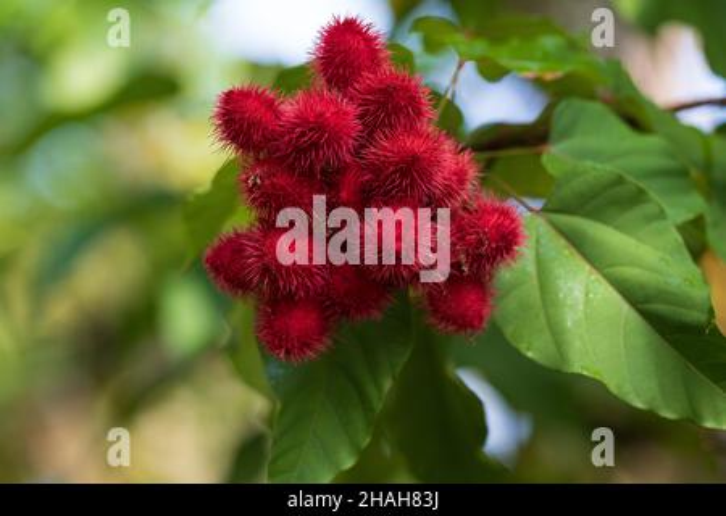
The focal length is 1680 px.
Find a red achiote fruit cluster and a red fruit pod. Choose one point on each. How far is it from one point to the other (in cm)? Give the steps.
Red achiote fruit cluster: at (357, 173), depth ≈ 67.6 cm
Red fruit pod: at (405, 166), depth ≈ 66.1 cm
Difference across the image ≈ 1.9 cm
Depth difference = 67.6 - 66.1 = 1.5 cm
Distance = √(difference across the image² + depth difference²) = √(1.9² + 1.5²) = 2.4 cm
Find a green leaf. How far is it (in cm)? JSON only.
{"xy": [512, 45], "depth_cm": 86.5}
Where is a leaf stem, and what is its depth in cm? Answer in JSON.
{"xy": [450, 86], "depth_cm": 79.4}
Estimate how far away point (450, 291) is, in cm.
69.1
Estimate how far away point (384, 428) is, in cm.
93.1
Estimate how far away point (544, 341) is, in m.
0.74
